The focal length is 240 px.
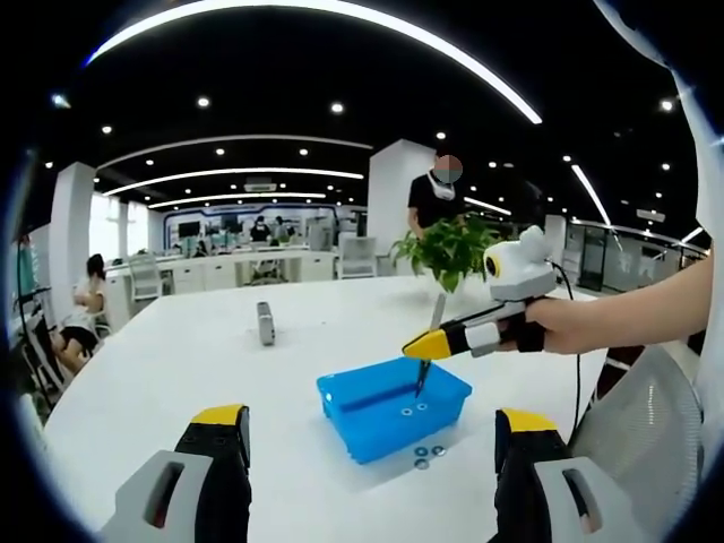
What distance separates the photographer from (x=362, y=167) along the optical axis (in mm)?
4652

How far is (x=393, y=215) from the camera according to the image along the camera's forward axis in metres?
3.278

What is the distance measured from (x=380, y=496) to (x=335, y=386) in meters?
0.156

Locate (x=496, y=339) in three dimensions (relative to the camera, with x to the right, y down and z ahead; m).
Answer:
(0.115, 0.042, 0.205)

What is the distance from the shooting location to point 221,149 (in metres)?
2.769

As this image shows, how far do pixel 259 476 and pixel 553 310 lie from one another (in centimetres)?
34.7

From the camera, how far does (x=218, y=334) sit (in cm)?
50.0

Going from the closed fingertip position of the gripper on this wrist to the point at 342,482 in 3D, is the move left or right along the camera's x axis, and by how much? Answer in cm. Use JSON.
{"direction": "left", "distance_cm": 3.7}

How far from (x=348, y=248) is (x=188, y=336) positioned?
260.8cm

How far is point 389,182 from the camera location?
3.299 m

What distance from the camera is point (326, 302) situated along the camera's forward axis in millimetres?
816

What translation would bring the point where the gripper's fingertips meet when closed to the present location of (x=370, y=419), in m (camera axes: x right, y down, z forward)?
(-0.010, 0.103, 0.169)

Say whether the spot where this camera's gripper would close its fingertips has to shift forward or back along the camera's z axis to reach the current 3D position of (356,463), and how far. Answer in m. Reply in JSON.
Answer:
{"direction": "forward", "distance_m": 0.098}

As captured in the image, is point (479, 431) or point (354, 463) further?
point (479, 431)

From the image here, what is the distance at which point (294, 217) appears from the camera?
4998 millimetres

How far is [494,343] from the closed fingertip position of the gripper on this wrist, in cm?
14.6

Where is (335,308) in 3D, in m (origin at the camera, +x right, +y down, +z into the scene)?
(-0.130, 0.039, 0.765)

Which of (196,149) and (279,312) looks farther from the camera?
(196,149)

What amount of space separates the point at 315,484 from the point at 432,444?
144 mm

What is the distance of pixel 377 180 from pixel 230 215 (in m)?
3.559

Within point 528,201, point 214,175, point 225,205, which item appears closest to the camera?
point 528,201

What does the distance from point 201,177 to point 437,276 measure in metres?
5.839

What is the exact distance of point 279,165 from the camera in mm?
4110

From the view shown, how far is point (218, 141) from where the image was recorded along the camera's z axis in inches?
103.77

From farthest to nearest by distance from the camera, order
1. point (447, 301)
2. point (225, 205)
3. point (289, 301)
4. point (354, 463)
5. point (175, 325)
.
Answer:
point (225, 205)
point (447, 301)
point (289, 301)
point (175, 325)
point (354, 463)

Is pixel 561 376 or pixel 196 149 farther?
pixel 196 149

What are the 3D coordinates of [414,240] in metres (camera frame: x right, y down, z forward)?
(0.140, -0.201, 0.834)
